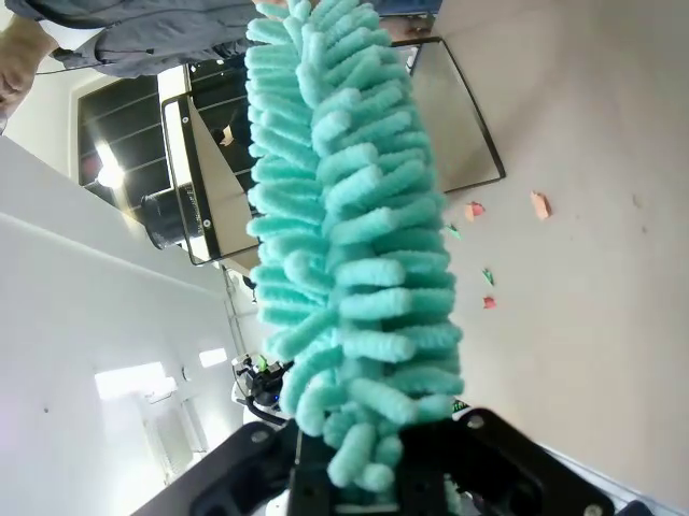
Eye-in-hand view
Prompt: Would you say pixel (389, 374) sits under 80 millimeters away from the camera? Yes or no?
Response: No

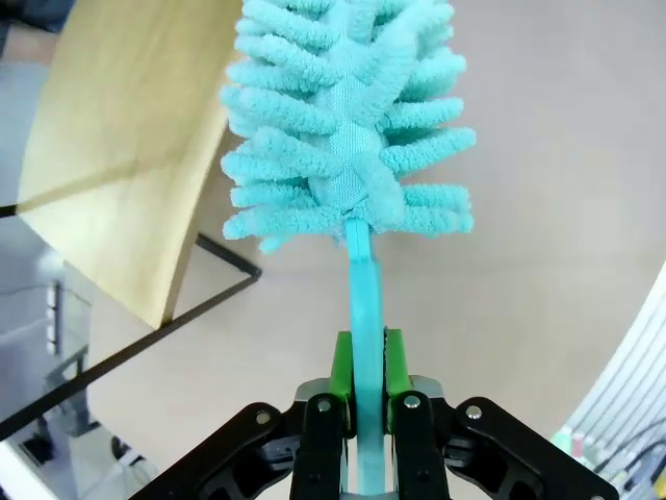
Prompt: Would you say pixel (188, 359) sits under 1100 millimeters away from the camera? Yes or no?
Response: Yes

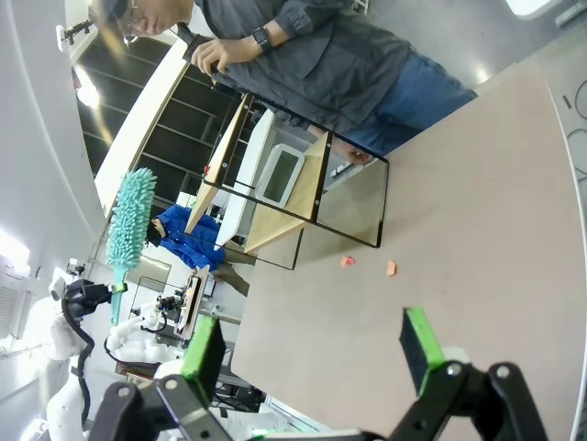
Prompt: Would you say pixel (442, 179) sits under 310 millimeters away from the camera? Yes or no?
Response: No

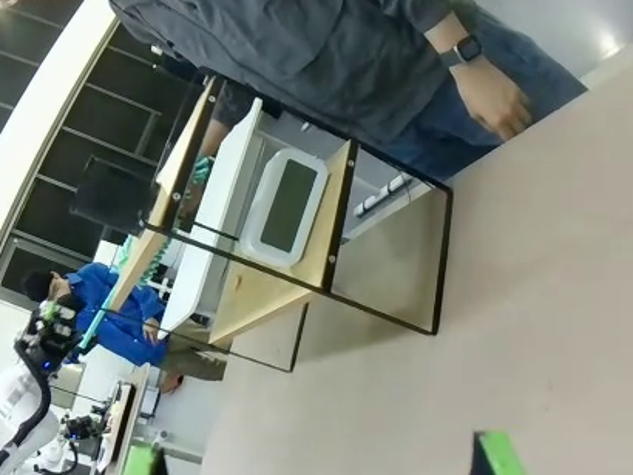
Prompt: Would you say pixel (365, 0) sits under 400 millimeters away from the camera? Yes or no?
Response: No

